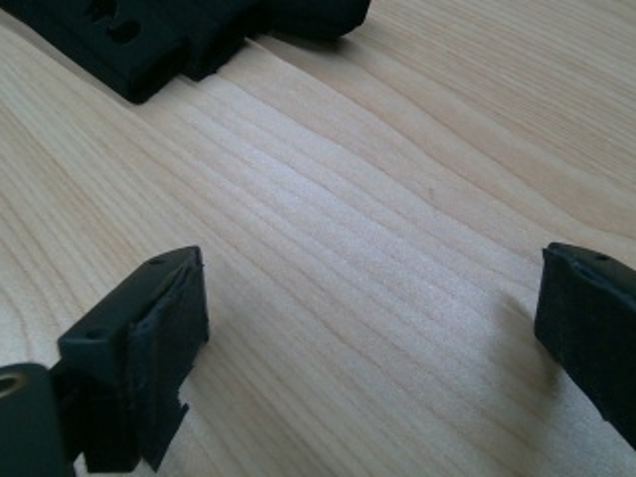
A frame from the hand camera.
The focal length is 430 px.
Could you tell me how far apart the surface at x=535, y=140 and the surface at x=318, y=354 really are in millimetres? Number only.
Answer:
92
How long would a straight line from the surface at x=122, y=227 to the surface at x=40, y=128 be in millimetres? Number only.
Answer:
48
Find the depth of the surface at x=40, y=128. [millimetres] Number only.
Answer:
136
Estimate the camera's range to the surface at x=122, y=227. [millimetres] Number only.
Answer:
118
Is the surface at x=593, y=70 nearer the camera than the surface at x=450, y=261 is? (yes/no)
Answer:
No.
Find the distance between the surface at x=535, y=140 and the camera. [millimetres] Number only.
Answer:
129
